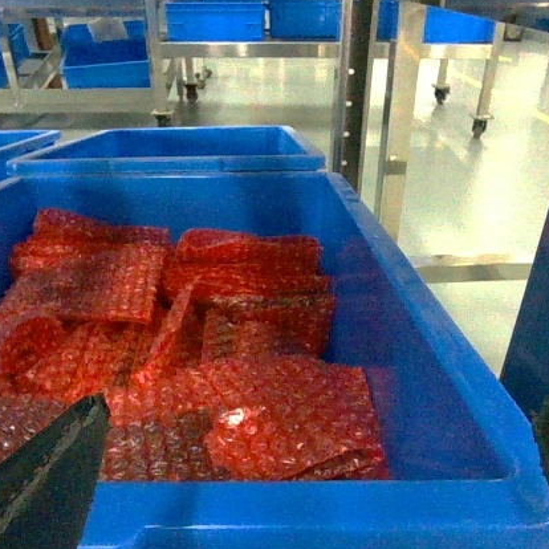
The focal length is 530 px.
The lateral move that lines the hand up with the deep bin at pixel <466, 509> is 4.1 centimetres right.
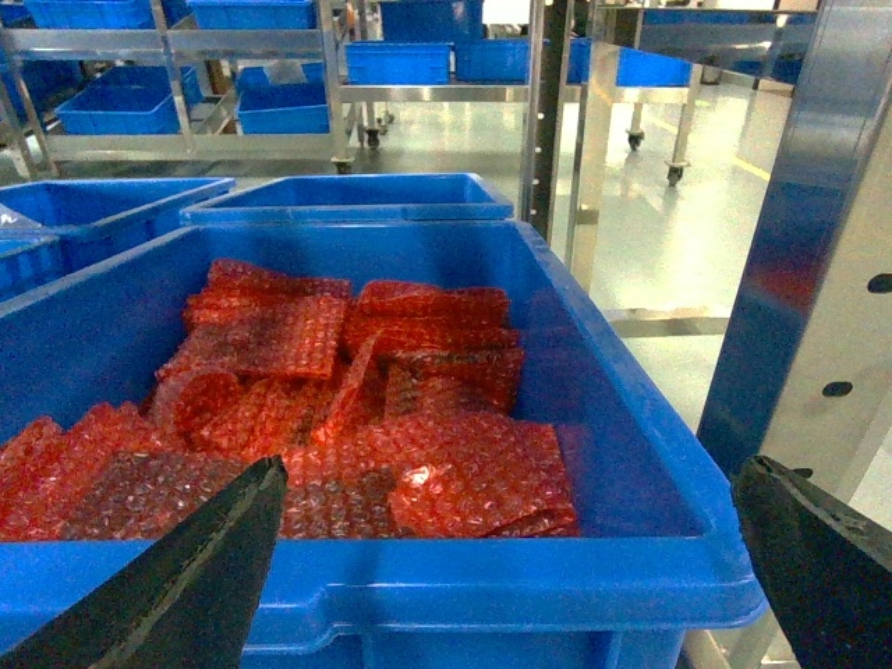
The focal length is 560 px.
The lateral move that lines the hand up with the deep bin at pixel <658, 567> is 4.1 centimetres right.
